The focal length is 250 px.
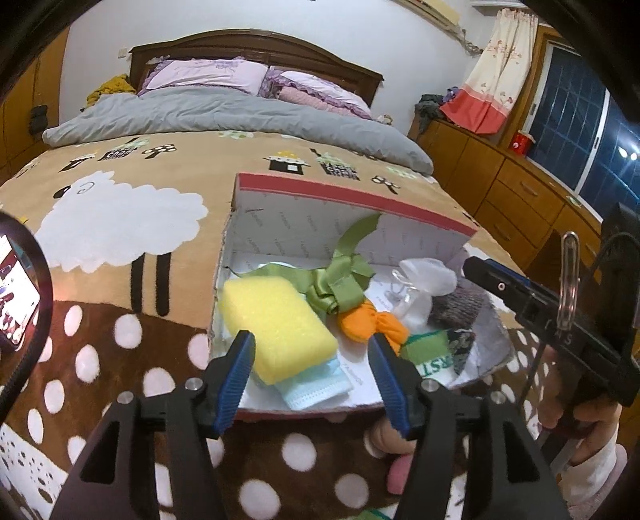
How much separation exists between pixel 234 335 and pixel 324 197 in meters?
0.134

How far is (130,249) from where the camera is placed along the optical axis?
205 millimetres

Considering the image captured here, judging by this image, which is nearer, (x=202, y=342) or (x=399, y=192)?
(x=202, y=342)

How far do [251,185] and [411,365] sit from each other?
17.0cm

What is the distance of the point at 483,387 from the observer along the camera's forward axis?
202 millimetres

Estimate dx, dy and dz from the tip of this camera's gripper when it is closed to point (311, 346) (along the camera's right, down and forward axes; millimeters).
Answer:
(2, 10, 16)

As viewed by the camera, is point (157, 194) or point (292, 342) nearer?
point (292, 342)

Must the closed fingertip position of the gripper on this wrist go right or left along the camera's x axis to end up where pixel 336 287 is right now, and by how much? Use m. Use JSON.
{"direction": "right", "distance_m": 0.021}

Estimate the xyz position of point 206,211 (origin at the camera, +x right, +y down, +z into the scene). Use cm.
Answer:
(-13.6, -8.2, 29.6)

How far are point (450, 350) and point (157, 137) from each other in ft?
2.796

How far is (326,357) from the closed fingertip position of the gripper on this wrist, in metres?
0.031

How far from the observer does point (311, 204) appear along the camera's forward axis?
0.688ft

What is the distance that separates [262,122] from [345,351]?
77.8cm

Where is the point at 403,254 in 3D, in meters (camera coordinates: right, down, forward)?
(0.112, -0.023, 0.275)

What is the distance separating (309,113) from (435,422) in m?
0.952

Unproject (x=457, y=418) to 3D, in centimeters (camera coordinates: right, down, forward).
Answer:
(4.9, 4.8, 6.0)

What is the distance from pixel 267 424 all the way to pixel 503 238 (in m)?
1.557

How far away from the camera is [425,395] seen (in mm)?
68

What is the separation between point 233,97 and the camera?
0.765 metres

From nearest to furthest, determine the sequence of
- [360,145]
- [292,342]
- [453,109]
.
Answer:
1. [292,342]
2. [360,145]
3. [453,109]

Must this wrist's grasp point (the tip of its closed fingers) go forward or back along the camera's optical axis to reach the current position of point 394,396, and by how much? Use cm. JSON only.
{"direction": "back", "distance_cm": 5.4}

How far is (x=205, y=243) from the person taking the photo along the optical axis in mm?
249

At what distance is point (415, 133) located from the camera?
5.950ft

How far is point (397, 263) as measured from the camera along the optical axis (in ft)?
0.944

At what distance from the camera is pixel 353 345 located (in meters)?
0.204

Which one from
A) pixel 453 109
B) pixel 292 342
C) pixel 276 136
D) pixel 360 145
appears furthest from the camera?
pixel 453 109

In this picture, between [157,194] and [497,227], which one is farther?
[497,227]
